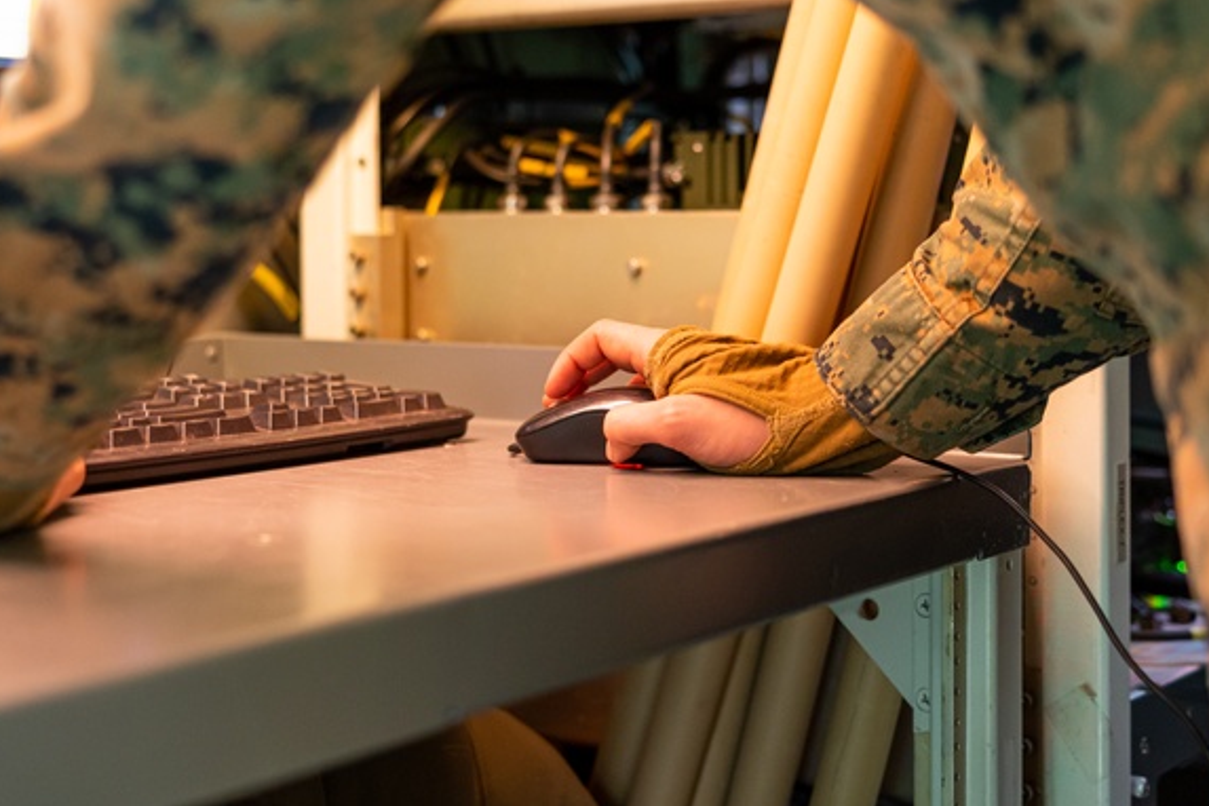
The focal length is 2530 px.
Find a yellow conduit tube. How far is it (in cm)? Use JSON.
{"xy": [741, 311], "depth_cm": 148.0}
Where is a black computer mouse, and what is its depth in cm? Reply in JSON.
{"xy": [587, 431], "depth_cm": 126.8}
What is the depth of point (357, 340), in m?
1.707
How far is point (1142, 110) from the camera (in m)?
0.859
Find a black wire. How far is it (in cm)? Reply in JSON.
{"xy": [1091, 606], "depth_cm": 138.6}
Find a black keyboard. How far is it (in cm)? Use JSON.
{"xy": [117, 463], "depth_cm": 118.9}
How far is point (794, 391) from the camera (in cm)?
123.8
